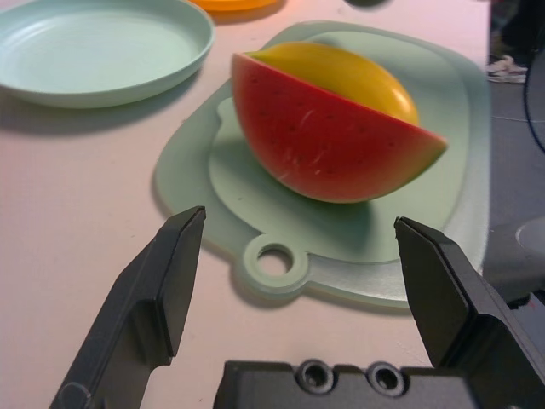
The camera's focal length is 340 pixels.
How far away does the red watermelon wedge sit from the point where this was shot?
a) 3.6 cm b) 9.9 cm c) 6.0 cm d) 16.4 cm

d

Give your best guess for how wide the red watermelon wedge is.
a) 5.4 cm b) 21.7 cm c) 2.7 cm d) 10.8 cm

a

